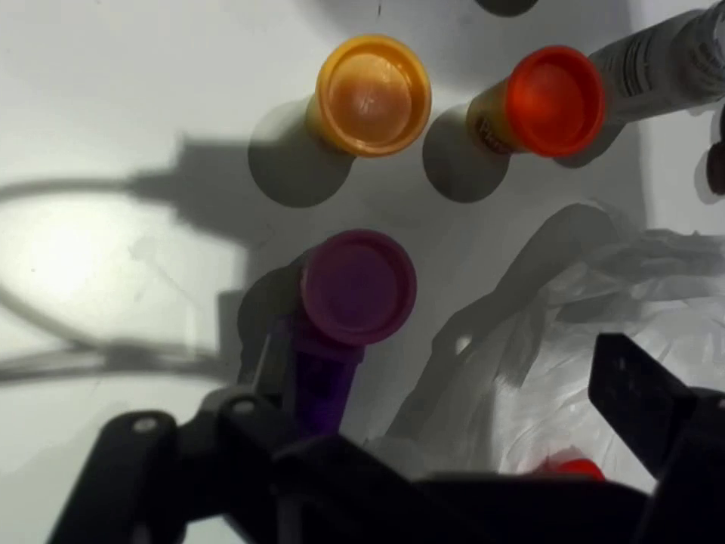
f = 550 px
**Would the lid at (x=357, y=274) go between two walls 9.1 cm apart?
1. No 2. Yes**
2

